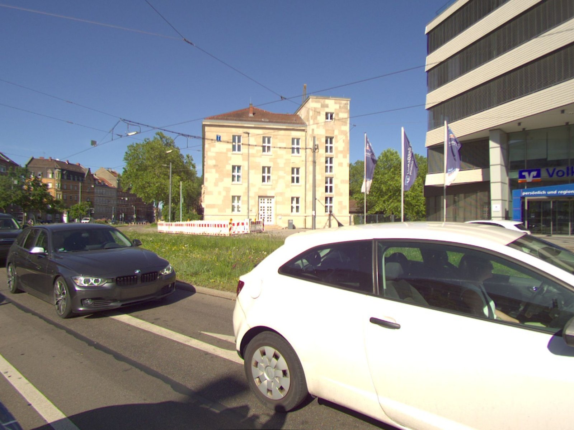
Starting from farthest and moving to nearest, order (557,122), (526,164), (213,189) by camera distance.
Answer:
(213,189) > (526,164) > (557,122)

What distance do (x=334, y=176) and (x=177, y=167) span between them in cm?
3515

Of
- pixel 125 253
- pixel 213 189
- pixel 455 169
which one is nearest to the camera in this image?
pixel 125 253

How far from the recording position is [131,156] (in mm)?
63282

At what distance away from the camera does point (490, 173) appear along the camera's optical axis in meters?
31.6

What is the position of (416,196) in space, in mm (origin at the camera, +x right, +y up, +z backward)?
(22751, 3162, -64851)

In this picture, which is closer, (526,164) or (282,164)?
(526,164)

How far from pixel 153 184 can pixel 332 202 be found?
115 ft

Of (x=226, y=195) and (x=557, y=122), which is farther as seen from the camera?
(x=226, y=195)

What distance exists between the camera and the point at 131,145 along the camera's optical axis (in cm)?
6530

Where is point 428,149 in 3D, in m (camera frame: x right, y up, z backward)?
(13.74, 6.24, -35.95)

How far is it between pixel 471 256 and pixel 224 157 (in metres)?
40.5

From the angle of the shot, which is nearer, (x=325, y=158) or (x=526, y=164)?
(x=526, y=164)

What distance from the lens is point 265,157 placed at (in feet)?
140

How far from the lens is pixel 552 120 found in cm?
2701

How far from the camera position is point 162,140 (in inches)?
2658

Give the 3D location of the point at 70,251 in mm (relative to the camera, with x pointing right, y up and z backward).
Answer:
(-3690, -609, -5874)

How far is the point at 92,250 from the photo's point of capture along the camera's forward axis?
5.87 metres

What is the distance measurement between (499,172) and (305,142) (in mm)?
21229

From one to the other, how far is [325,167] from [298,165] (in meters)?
3.24

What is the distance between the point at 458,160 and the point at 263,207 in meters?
25.2

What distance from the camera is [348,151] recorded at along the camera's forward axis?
43.6 m

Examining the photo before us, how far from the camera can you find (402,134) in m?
23.6
